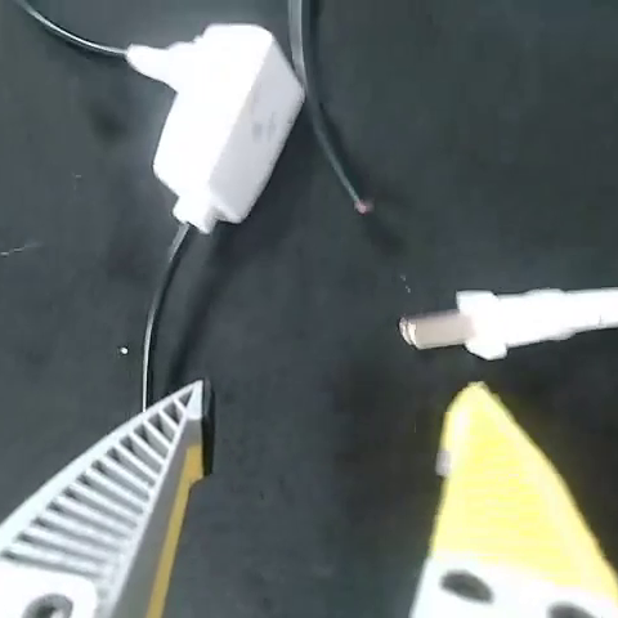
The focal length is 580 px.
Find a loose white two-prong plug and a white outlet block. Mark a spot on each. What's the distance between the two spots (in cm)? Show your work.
Loose white two-prong plug: pixel (534, 321), depth ≈ 14.0 cm
White outlet block: pixel (227, 122), depth ≈ 16.2 cm
Gap in the image plane ≈ 9.1 cm
Depth gap = 16.2 - 14.0 = 2.2 cm
Straight-line distance = √(gap in the image plane² + depth gap²) = √(9.1² + 2.2²) = 9.4 cm
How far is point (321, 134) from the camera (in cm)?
18.2
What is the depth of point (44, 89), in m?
0.225
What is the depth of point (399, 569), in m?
0.146
